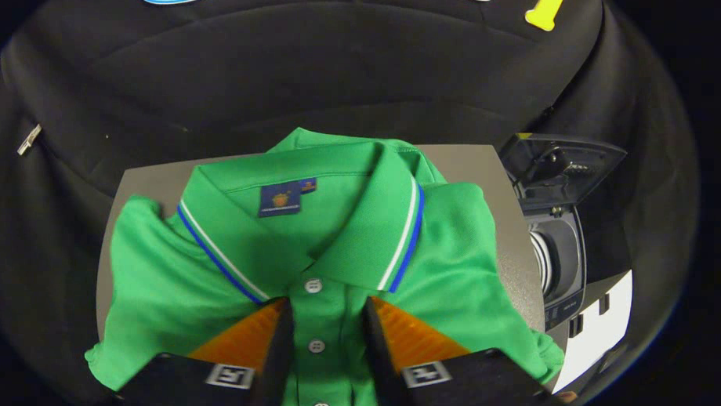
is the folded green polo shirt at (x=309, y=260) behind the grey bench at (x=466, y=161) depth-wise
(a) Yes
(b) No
b
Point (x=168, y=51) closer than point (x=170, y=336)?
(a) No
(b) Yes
a
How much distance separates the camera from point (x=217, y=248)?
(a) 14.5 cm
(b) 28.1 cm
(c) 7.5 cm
a
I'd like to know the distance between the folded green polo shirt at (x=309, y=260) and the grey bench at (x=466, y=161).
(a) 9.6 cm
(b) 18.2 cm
b
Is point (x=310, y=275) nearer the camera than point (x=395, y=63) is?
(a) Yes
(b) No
a
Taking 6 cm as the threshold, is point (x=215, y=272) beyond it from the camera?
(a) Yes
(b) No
a
